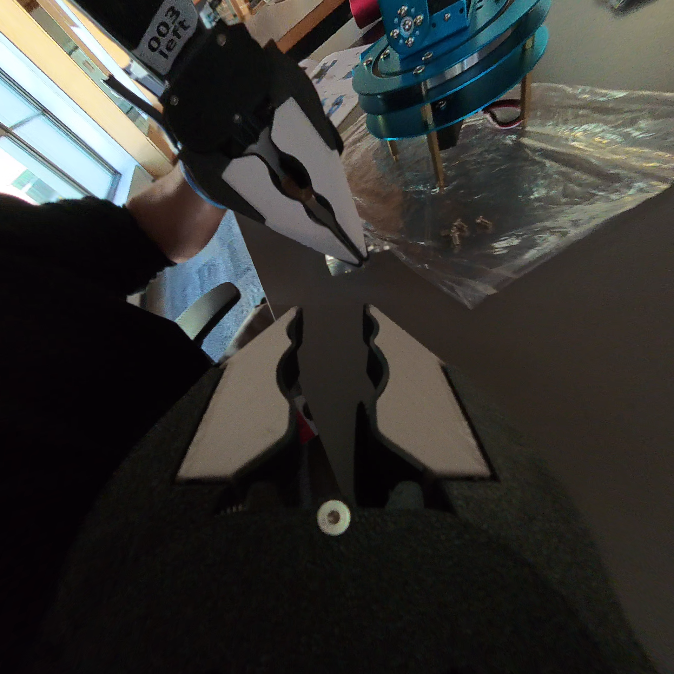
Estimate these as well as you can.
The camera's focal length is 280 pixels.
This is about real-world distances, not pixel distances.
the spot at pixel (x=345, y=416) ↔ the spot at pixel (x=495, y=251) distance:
13.5 cm
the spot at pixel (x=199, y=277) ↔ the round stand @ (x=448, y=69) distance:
218.8 cm
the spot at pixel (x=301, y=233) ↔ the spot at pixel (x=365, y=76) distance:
13.0 cm
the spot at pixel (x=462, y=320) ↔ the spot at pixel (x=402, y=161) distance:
18.3 cm
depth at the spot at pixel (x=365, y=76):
20.0 cm
